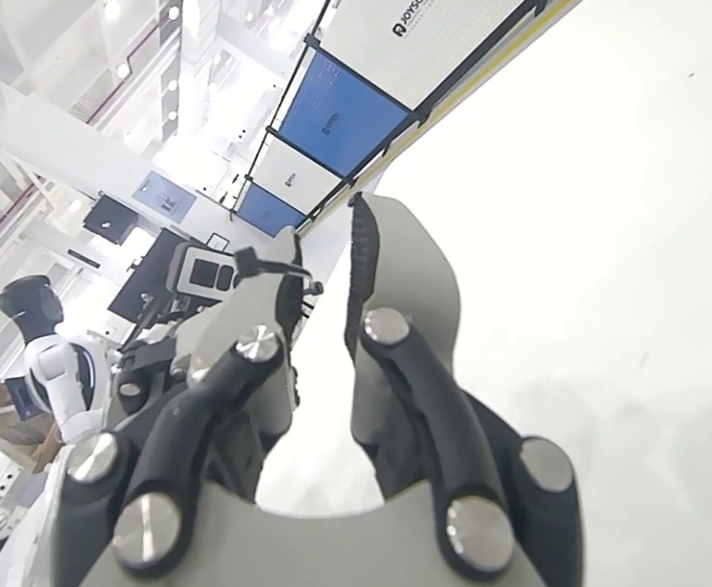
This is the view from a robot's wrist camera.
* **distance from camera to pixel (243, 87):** 703 centimeters.
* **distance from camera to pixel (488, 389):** 27 centimeters.
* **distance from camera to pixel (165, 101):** 700 centimeters.
